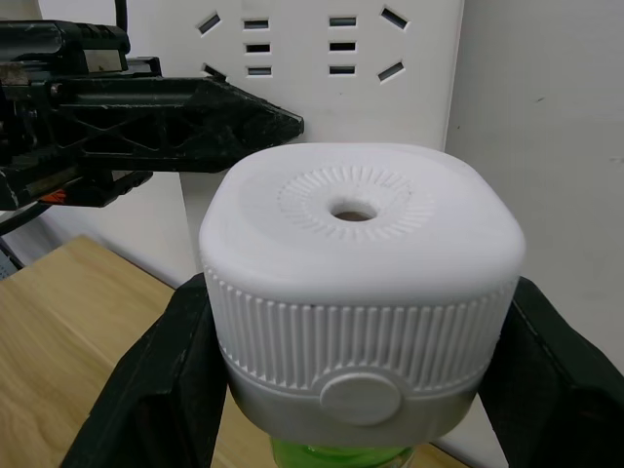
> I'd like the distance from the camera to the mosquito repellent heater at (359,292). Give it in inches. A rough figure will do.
2 in
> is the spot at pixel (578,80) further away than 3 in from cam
yes
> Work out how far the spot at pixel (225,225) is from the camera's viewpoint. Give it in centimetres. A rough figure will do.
6 cm
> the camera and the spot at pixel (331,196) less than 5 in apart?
yes
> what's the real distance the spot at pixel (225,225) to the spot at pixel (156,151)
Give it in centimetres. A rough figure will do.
7 cm
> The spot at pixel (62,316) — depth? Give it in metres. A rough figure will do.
0.43 m
